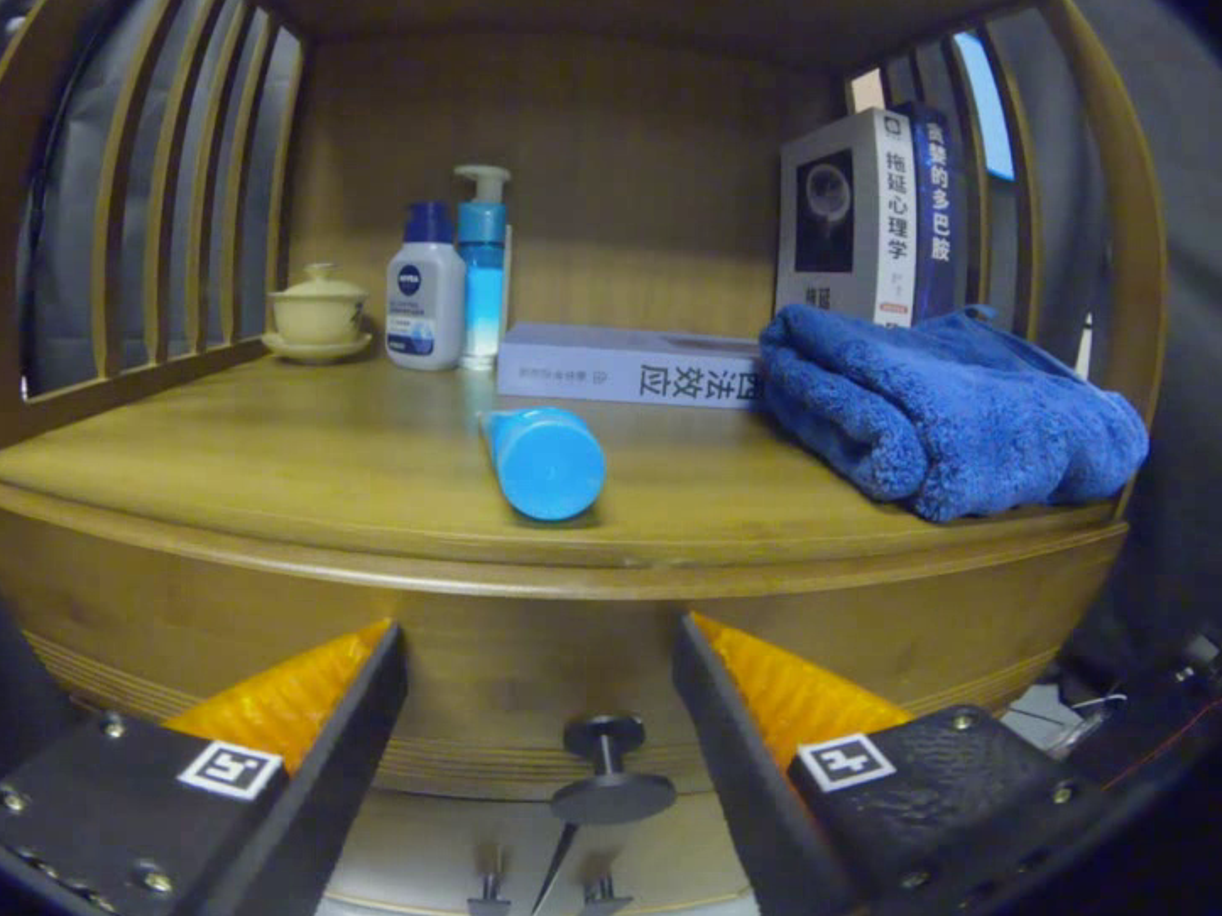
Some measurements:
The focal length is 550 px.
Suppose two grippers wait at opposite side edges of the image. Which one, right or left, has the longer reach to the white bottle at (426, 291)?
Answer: right
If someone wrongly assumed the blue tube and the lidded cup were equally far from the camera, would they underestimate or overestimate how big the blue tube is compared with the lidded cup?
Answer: overestimate
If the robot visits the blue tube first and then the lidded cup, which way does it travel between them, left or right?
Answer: left
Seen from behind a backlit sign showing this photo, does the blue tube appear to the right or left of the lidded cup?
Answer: left
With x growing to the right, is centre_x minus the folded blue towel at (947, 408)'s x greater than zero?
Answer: no
